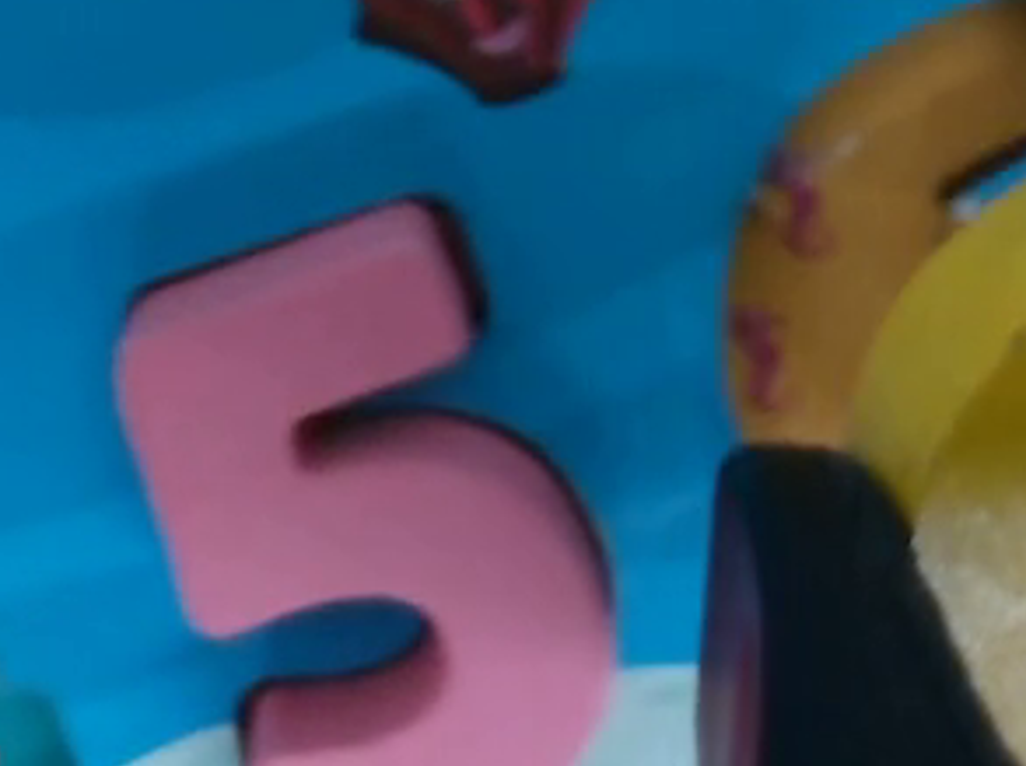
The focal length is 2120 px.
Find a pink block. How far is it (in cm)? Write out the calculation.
Pixel: (288, 512)
Opposite edges: (187, 605), (557, 483)
Size in pixels = √((557 - 187)² + (605 - 483)²) = 390 px
Physical size ≈ 2.3 cm
Depth = focal length · physical size / size in pixels = 2120 · 2.3 / 390 = 12.5 cm
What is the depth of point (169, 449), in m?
0.125
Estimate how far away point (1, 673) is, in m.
0.137
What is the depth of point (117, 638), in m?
0.136
